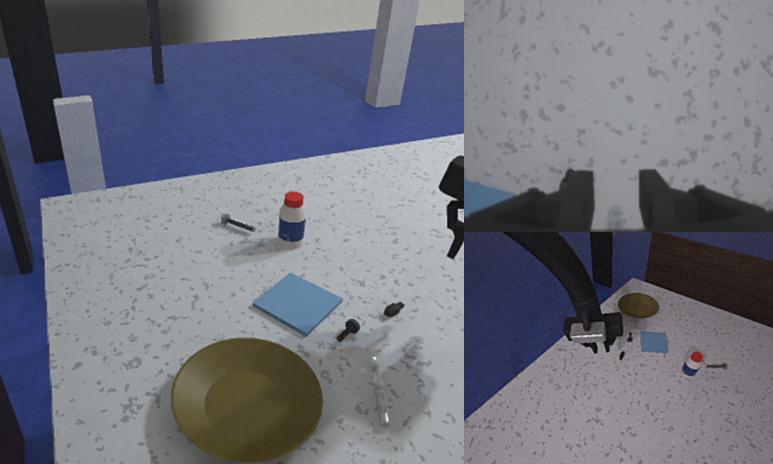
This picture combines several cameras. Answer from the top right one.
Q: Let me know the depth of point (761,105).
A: 19.4 cm.
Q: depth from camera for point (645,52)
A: 20.0 cm.
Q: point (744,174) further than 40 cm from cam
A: No.
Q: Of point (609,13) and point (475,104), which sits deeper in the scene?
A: Point (475,104).
